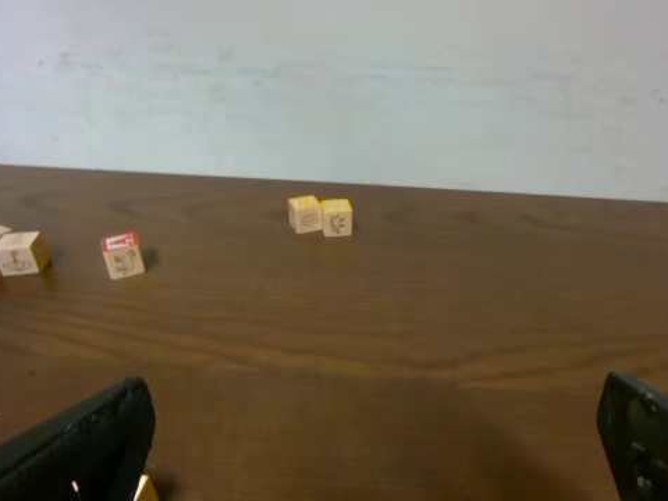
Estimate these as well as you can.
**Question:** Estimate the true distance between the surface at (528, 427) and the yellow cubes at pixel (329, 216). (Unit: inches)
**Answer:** Around 10.8 in.

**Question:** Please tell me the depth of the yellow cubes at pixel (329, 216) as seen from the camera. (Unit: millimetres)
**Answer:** Around 468 mm.

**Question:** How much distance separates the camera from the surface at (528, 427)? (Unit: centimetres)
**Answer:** Around 27.3 cm.

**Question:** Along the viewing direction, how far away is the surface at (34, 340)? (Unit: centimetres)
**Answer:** Around 35.6 cm.

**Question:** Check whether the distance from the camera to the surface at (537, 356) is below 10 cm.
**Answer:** No.

